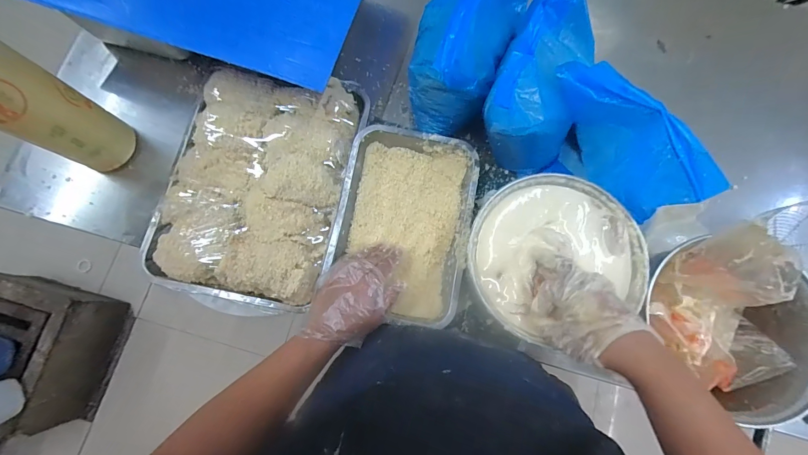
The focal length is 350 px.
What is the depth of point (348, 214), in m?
0.549
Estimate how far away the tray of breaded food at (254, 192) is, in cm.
54.9
